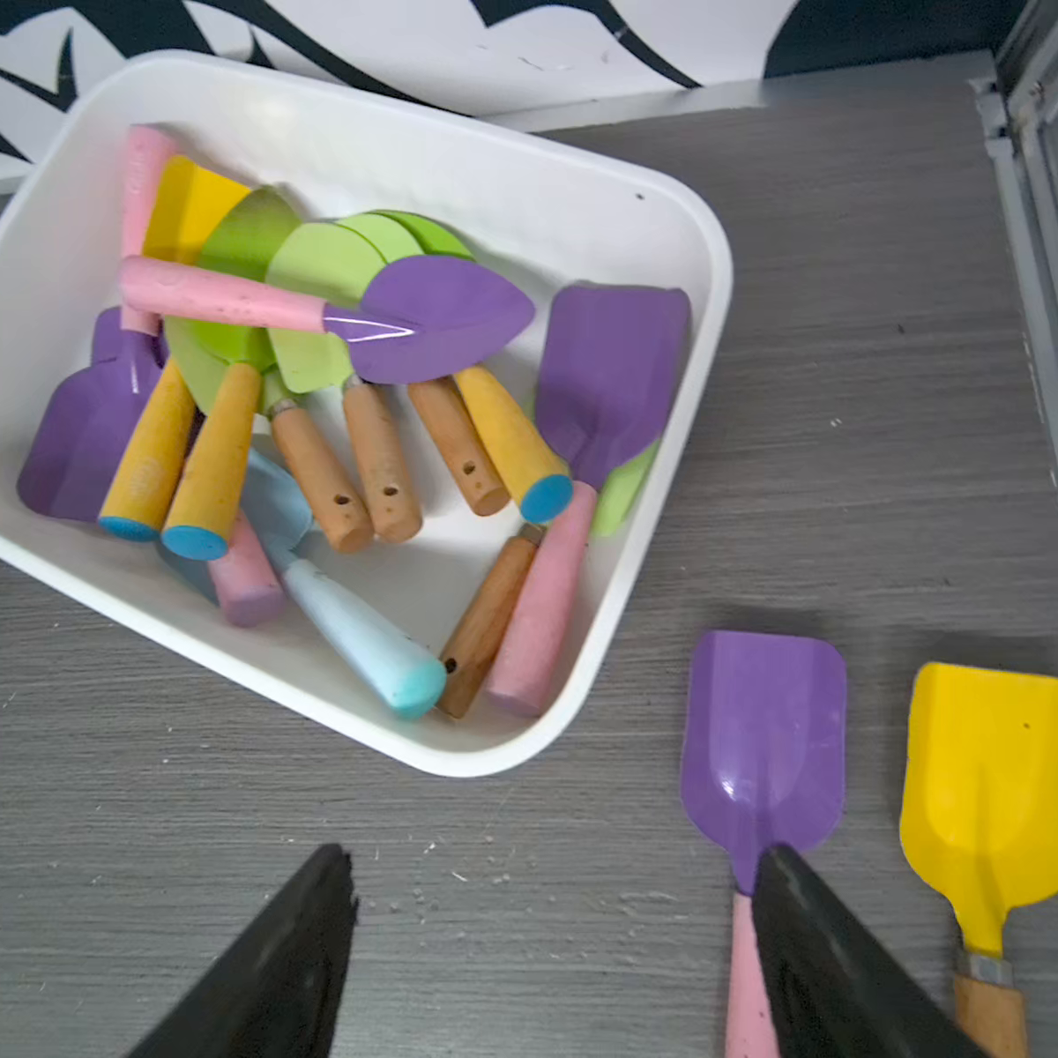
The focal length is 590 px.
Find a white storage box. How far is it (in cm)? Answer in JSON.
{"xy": [23, 274], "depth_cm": 30.7}
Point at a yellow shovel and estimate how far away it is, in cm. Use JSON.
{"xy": [999, 770], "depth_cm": 23.3}
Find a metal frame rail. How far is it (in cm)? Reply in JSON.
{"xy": [1050, 367], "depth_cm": 29.8}
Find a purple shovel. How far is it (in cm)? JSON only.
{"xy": [765, 733], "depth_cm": 24.3}
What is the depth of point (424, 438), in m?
0.32
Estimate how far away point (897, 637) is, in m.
0.27
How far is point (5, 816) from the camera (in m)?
0.30
